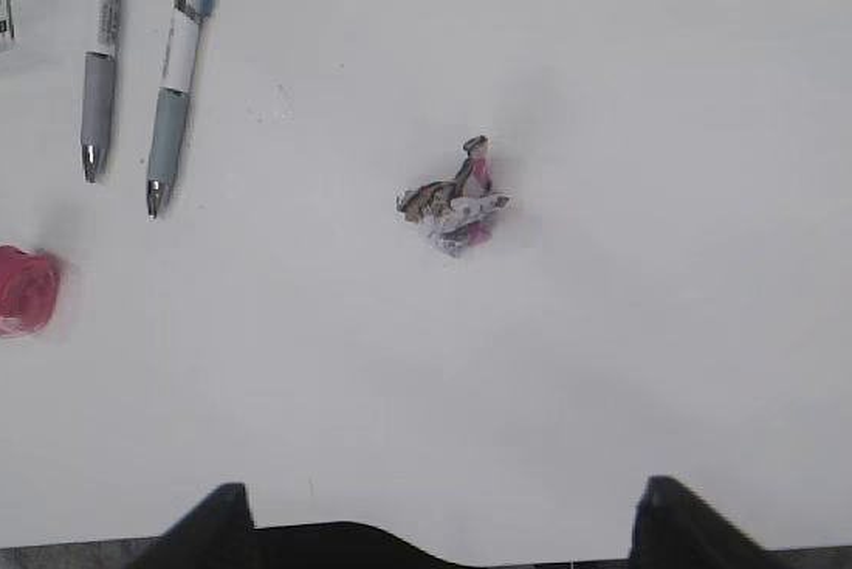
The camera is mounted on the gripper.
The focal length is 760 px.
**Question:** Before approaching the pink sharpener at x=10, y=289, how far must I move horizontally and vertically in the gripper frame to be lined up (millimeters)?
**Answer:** left by 182; down by 44

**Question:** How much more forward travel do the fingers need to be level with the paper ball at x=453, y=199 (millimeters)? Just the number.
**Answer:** 168

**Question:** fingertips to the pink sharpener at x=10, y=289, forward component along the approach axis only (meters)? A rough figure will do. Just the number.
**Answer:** 0.22

